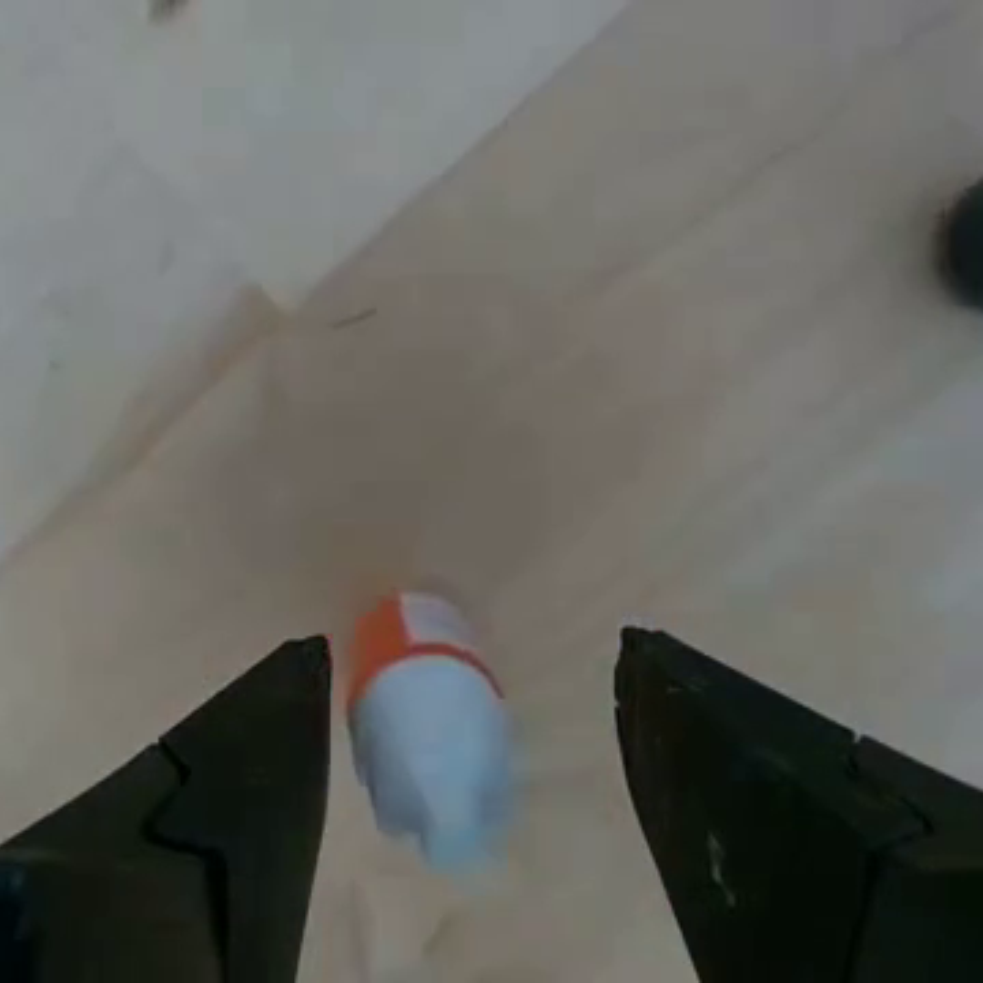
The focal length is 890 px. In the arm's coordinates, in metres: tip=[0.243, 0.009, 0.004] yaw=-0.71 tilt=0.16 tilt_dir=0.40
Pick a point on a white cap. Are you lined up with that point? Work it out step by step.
White cap: pixel (419, 735)
Where the gripper would land: (466, 655)
Error right in the image ≈ -0.007 m
Error up in the image ≈ -0.002 m
Image right, in the arm's axes = (cos(yaw), sin(yaw)) = (cos(-0.71), sin(-0.71)) = (0.758, -0.652)
Image up, in the arm's axes = (-sin(yaw), cos(yaw)) = (0.652, 0.758)
Move = error right * image right + error up * image up = -0.007 * (0.758, -0.652) + (-0.002) * (0.652, 0.758) = (-0.007, 0.003) m
Target = tip + move = (0.243, 0.009) + (-0.007, 0.003) = (0.236, 0.012) m
Distance to move = sqrt((-0.007)^2 + 0.003^2) = 0.008 m
Lined up (within 0.02 m)? 0.008 < 0.02, so yes
